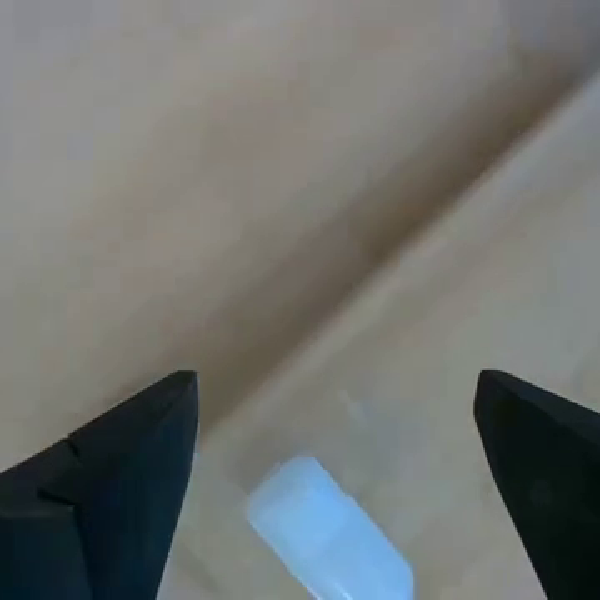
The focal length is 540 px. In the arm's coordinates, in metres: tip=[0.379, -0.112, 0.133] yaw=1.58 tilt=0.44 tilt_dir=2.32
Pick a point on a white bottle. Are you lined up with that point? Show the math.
White bottle: pixel (334, 549)
Where the gripper would land: (208, 332)
Offset right in the image ≈ 0.029 m
Offset up in the image ≈ -0.071 m
Image right, in the arm's axes = (cos(yaw), sin(yaw)) = (cos(1.58), sin(1.58)) = (-0.009, 1.000)
Image up, in the arm's axes = (-sin(yaw), cos(yaw)) = (-1.000, -0.009)
Move = offset right × image right + offset up × image up = 0.029 × (-0.009, 1.000) + (-0.071) × (-1.000, -0.009) = (0.071, 0.030) m
Goal = tip + move = (0.379, -0.112) + (0.071, 0.030) = (0.450, -0.082) m
Distance to move = √(0.071² + 0.030²) = 0.077 m
Lined up (within 0.02 m)? 0.077 ≥ 0.02, so no
